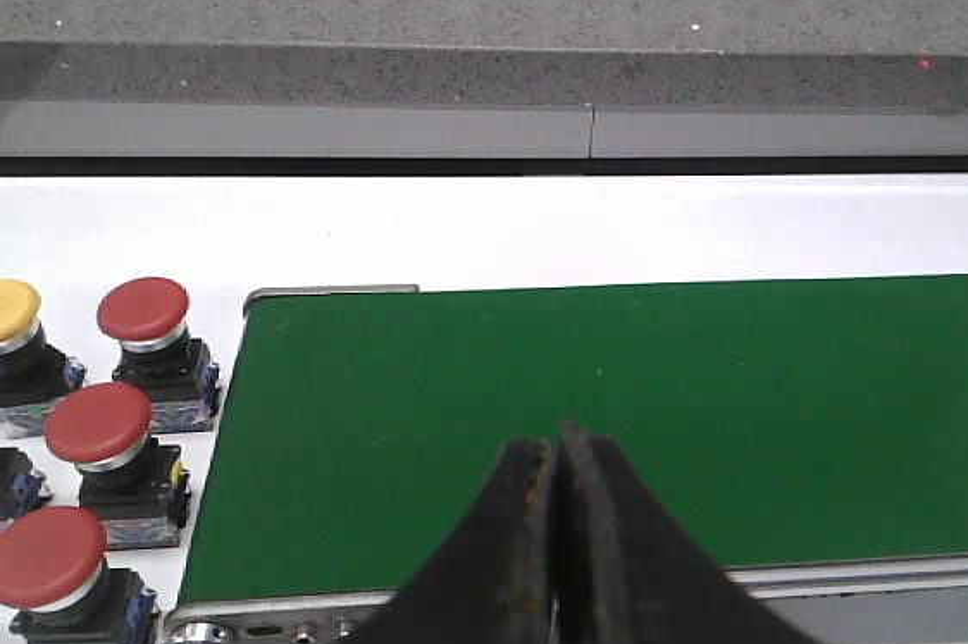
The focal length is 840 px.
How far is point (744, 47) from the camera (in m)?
0.528
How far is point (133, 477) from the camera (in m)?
0.347
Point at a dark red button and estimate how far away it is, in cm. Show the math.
Location: (52, 551)
Opposite edges: (53, 508), (53, 603)
Span in pixels = 603 − 508 = 95 px
True span ≈ 3.4 cm
Depth = focal length × true span / span in pixels = 840 × 3.4 / 95 = 30.1 cm
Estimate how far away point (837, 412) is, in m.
0.355
